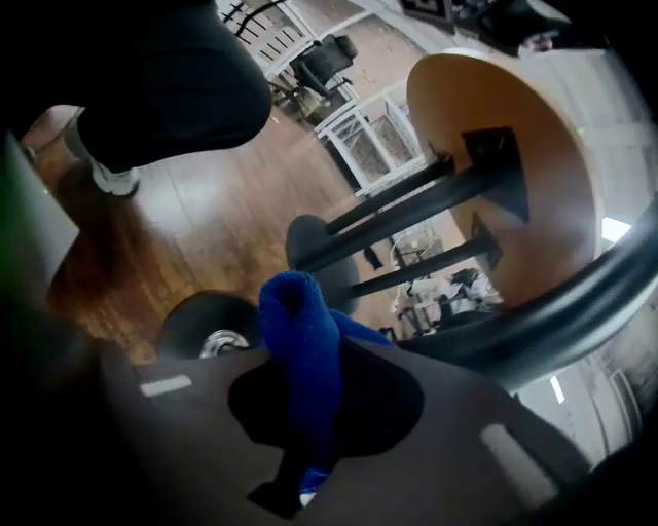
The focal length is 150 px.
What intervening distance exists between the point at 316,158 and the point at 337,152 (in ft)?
2.972

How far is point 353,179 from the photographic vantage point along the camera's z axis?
208.6 cm

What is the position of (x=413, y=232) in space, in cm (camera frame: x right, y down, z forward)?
(136.5, -46.2, 240.0)

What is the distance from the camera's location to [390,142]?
6.488ft

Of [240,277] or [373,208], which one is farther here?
[373,208]

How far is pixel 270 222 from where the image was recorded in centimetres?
58.8

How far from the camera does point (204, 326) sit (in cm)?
26.2

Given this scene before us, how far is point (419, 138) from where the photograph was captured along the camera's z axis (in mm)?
634

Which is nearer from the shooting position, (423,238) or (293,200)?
(293,200)

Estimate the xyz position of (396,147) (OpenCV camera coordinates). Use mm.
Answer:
(988, -1743, 1980)

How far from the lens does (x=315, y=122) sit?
2140 mm

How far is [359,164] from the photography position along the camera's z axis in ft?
7.472

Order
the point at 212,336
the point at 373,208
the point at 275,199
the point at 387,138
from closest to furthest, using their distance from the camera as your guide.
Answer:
1. the point at 212,336
2. the point at 275,199
3. the point at 373,208
4. the point at 387,138

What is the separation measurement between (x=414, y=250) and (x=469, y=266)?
110.6cm

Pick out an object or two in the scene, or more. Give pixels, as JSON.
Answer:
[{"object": "blue cloth", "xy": [299, 350]}]

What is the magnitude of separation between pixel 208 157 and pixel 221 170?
77mm

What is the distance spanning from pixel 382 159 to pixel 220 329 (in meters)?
2.716

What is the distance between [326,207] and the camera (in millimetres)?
1077
